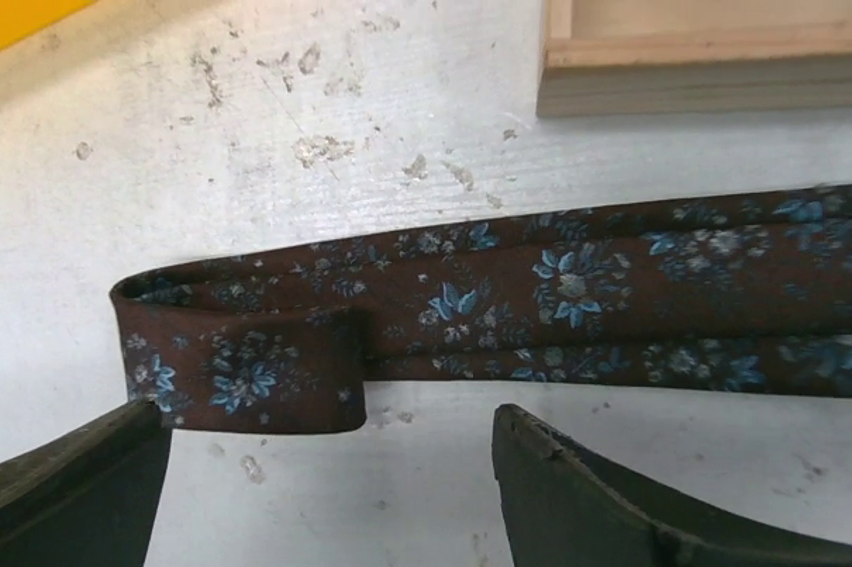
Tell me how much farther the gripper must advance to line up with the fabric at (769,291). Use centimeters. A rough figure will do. 4 cm forward.
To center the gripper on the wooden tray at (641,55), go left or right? Easy: right.
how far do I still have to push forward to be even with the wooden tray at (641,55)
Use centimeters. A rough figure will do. About 7 cm along the axis.
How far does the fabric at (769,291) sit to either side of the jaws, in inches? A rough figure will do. Looks like 5 in to the right.
